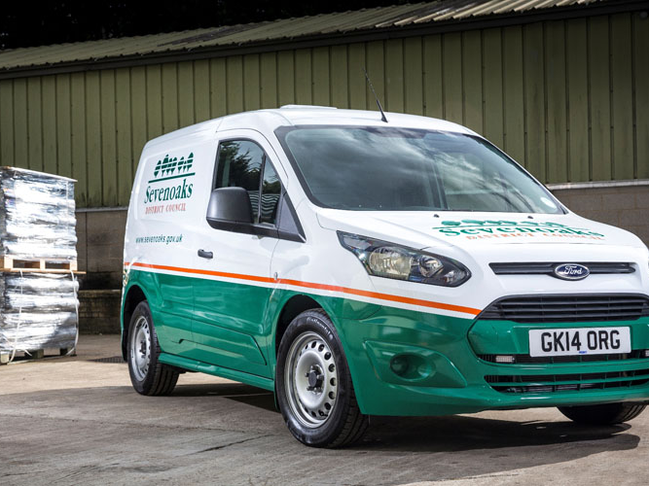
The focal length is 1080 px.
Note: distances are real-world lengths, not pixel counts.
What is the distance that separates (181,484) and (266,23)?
17899 mm

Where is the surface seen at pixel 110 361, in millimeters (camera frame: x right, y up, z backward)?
(-2527, -1396, -12795)

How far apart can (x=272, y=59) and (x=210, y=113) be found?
4.87 ft

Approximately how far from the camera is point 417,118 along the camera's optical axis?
7761 mm

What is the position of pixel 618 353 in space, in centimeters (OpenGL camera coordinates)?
(158, -59, -584)

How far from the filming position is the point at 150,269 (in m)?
8.65

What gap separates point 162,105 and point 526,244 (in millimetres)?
14067

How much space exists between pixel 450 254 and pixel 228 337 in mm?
2118

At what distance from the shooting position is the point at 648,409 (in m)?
7.83

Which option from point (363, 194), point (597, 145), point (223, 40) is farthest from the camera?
point (223, 40)

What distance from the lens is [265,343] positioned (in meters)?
6.76

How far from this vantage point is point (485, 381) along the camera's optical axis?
5.65m

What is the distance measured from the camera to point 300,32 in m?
18.6

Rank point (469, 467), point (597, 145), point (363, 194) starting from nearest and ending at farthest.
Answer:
1. point (469, 467)
2. point (363, 194)
3. point (597, 145)

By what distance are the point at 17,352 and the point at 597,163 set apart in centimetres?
860

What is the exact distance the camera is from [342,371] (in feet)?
19.5

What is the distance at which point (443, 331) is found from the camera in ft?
18.5

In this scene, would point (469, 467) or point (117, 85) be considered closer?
point (469, 467)

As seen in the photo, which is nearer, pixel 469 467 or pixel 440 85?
pixel 469 467

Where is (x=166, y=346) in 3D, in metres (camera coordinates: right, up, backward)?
(-1.23, -0.81, -8.43)

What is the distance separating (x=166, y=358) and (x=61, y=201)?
5.34 meters

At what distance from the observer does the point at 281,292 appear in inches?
257
